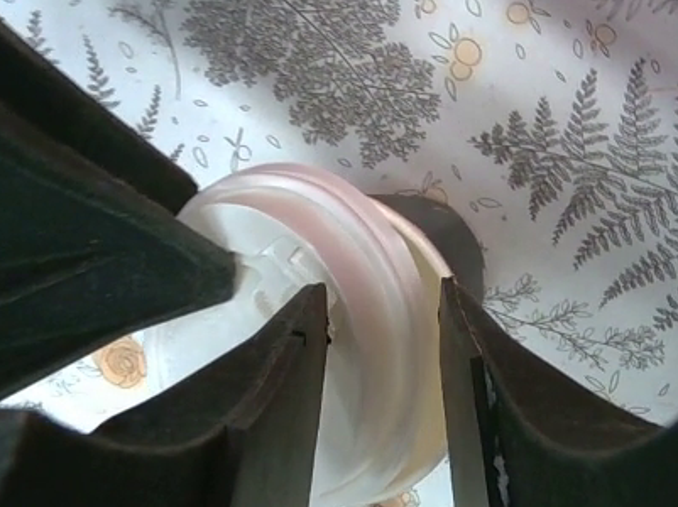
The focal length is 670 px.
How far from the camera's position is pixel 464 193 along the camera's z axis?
265mm

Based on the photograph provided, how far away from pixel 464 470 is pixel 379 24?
206 mm

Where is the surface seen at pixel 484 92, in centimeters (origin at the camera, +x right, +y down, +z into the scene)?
(5.8, -6.4, 25.6)

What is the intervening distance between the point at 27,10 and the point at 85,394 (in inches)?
7.28

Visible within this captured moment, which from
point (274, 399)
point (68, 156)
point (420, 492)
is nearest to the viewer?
point (274, 399)

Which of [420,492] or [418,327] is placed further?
[420,492]

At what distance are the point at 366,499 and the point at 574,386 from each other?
0.089 m

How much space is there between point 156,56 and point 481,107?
14.6 cm

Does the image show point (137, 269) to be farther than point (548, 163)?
No

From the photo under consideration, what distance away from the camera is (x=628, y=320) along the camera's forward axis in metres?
0.254

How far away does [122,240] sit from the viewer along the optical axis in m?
0.140

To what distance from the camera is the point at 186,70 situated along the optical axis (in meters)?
0.293

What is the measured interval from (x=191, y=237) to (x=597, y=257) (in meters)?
0.167

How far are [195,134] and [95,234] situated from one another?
0.169m

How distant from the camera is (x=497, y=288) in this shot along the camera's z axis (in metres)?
0.267

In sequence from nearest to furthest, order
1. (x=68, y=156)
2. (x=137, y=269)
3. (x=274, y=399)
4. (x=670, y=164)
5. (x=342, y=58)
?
(x=274, y=399), (x=68, y=156), (x=137, y=269), (x=670, y=164), (x=342, y=58)

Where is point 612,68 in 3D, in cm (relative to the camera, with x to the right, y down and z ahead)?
(10.4, -7.0, 24.0)

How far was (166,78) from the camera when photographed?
297 mm

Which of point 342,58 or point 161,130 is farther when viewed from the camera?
point 161,130

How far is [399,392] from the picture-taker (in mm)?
151

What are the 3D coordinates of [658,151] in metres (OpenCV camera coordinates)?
(0.121, -0.038, 0.240)

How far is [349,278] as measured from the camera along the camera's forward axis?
149 millimetres

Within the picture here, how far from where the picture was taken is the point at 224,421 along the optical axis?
0.253ft
